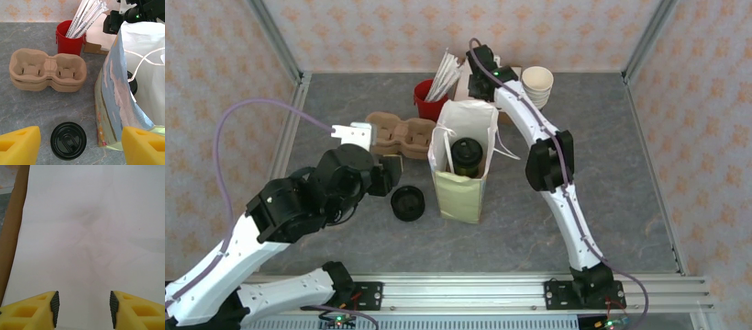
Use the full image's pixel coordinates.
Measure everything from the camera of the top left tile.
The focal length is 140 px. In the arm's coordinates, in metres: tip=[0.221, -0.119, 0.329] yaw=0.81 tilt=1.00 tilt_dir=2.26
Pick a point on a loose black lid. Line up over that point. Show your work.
Loose black lid: at (68, 140)
Spot straight below the gripper: (61, 154)
Gap right in the picture ≈ 0.016 m
Gap up in the picture ≈ 0.031 m
Picture right, in the arm's axes = (cos(yaw), sin(yaw)) = (cos(0.81), sin(0.81)) = (0.689, 0.724)
Picture up, in the arm's axes = (-sin(yaw), cos(yaw)) = (-0.724, 0.689)
Move = gap right × picture right + gap up × picture up = 0.016 × (0.689, 0.724) + 0.031 × (-0.724, 0.689) = (-0.011, 0.033) m
New position = tip + move = (0.221, -0.119) + (-0.011, 0.033) = (0.210, -0.086) m
Distance to move = √((-0.011)² + 0.033²) = 0.035 m
Lined up to begin with (within 0.02 m)? 0.035 ≥ 0.02, so no
